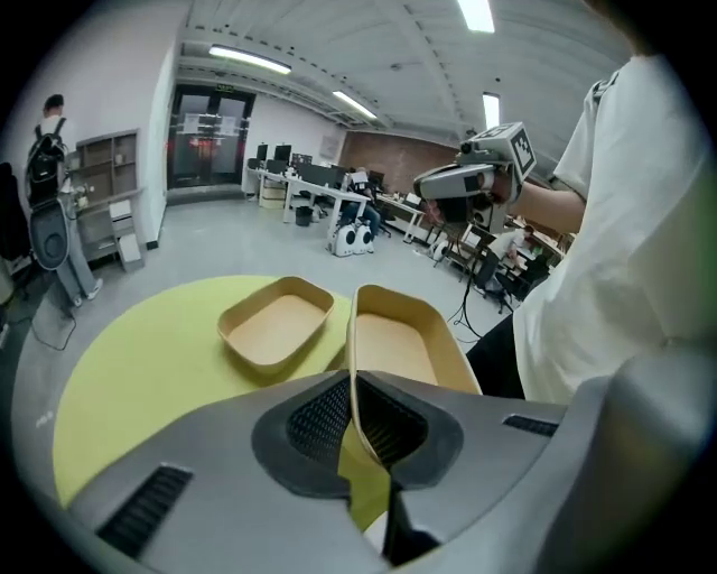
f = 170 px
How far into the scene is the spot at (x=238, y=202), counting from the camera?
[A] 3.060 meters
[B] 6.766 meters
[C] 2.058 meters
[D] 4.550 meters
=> A
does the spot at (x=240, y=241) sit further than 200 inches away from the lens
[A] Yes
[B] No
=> B
